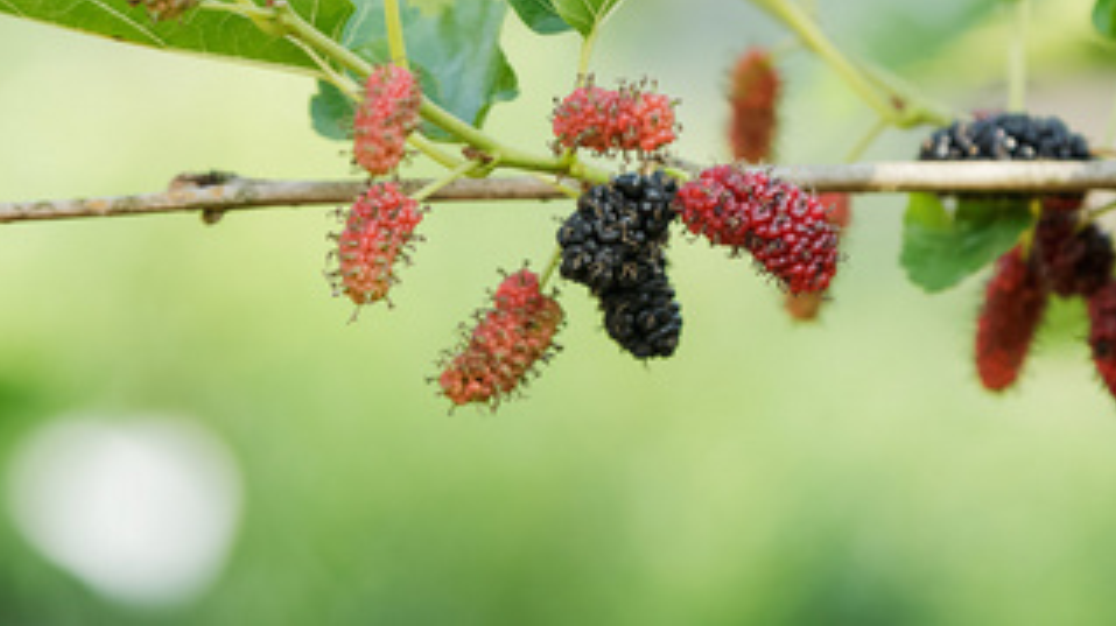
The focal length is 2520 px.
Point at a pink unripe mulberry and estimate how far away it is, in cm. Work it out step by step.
Position in the image: (764, 225)
Edge pixels: (687, 183), (834, 264)
Size in pixels = √((834 − 687)² + (264 − 183)²) = 168 px
Physical size ≈ 2.2 cm
Depth = focal length × physical size / size in pixels = 2520 × 2.2 / 168 = 33.0 cm
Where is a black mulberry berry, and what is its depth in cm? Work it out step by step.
Position in the image: (1005, 141)
Edge pixels: (921, 145), (1086, 141)
Size in pixels = √((1086 − 921)² + (145 − 141)²) = 165 px
Physical size ≈ 2.4 cm
Depth = focal length × physical size / size in pixels = 2520 × 2.4 / 165 = 36.7 cm
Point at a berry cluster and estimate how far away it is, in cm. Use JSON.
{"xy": [1075, 274], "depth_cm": 38.4}
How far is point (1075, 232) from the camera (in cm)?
38.4
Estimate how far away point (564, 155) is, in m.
0.337
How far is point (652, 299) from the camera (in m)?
0.331
